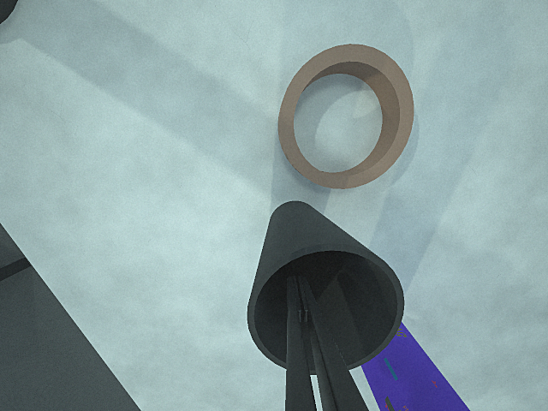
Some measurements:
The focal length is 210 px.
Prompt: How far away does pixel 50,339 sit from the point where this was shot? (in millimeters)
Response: Somewhere near 1248 millimeters.

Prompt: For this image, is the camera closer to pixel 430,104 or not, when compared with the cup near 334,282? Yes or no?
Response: no

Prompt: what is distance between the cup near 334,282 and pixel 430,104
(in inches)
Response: I'd say 6.4 inches.

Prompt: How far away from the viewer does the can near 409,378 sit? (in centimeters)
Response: 14.5 centimeters, roughly.

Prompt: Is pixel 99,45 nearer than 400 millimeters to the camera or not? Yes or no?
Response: yes

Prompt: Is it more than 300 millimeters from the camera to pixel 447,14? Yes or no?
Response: no

